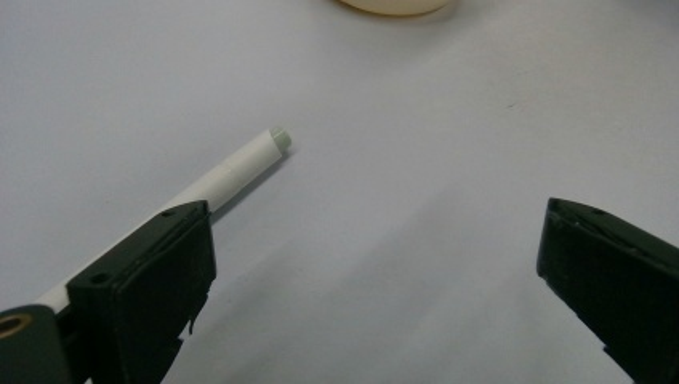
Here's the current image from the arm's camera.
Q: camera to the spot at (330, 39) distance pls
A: 0.190 metres
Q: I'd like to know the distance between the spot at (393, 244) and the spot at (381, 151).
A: 0.043 metres
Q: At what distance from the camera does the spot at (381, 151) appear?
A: 0.152 metres
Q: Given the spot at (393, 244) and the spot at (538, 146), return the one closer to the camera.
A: The spot at (393, 244)
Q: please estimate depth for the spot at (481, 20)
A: 0.210 metres
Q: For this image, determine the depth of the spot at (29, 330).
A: 0.053 metres
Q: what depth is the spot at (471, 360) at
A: 0.111 metres
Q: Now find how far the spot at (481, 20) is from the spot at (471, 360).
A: 0.193 metres
